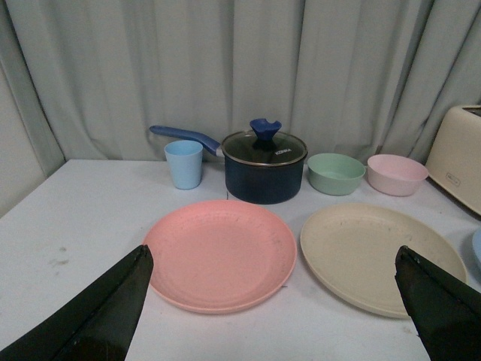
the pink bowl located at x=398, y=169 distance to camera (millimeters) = 671
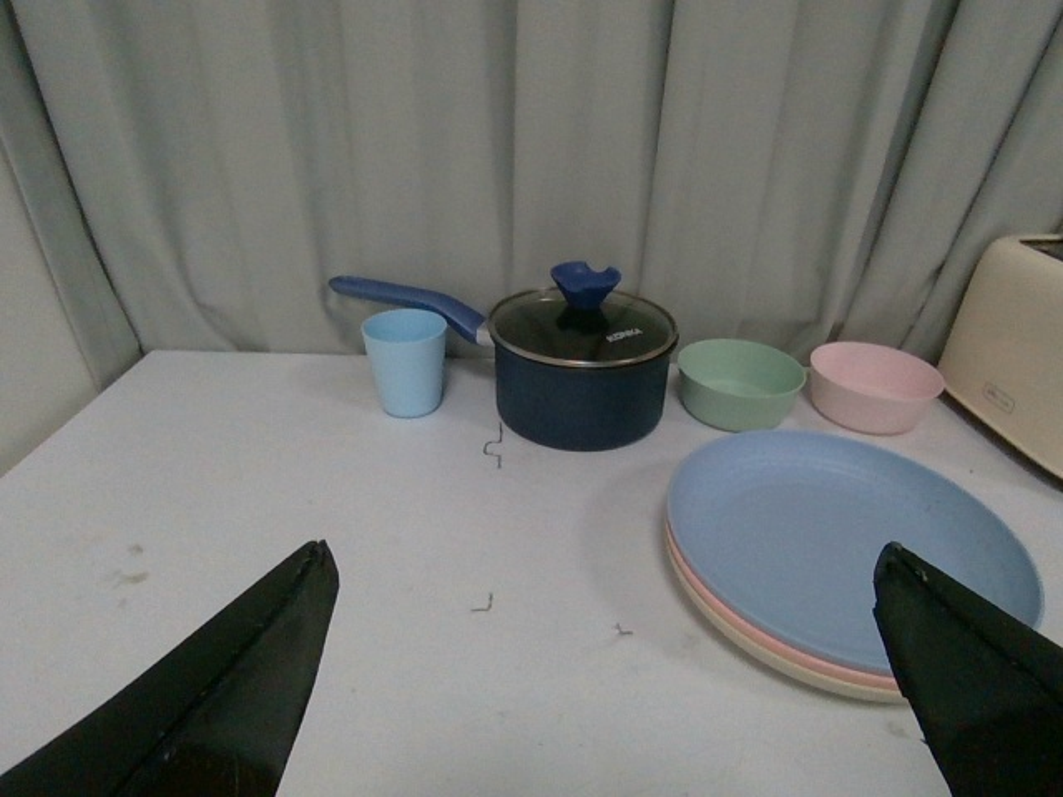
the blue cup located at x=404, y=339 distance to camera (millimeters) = 634
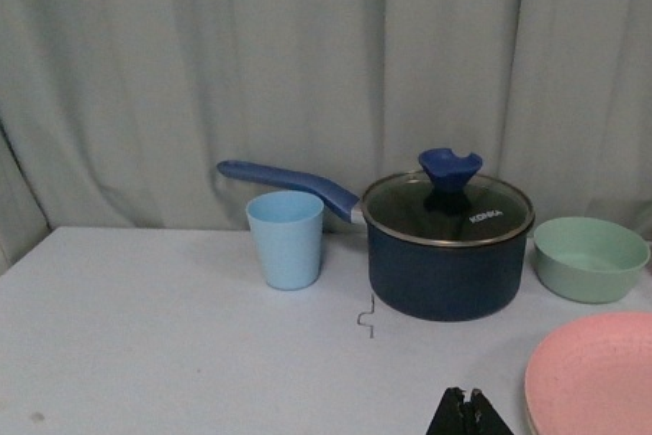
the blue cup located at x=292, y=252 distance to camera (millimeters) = 569
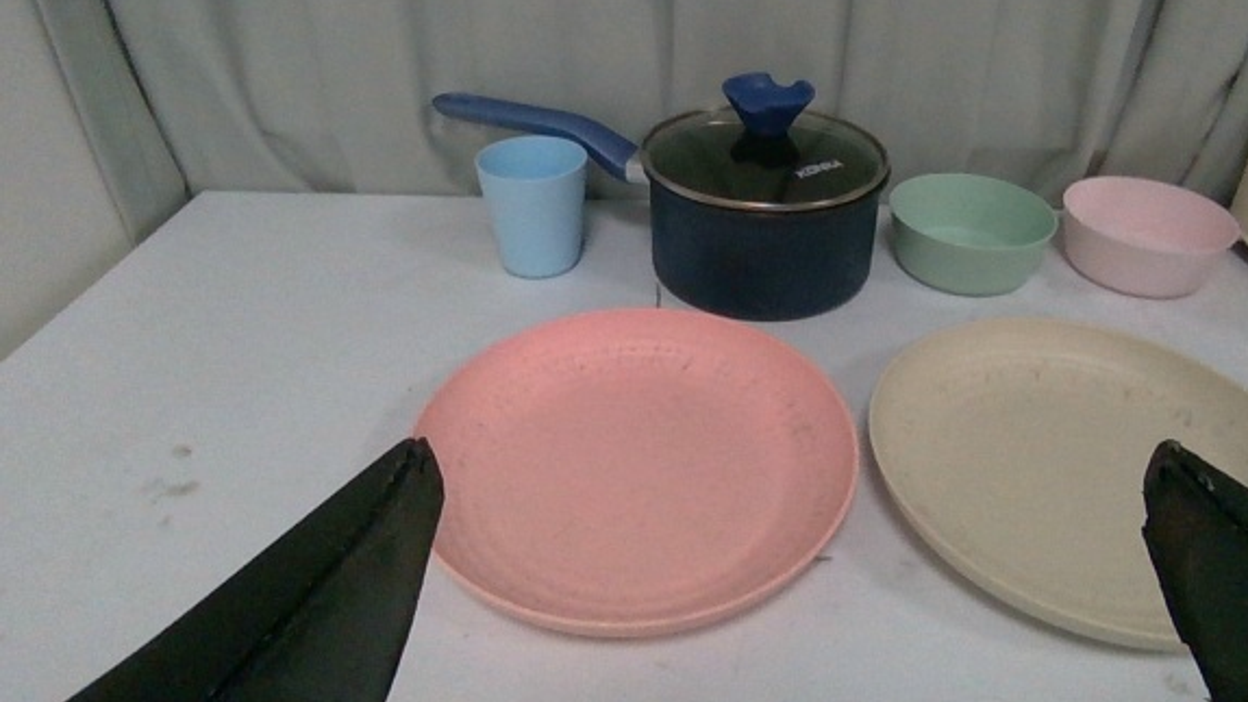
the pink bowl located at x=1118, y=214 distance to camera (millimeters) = 677
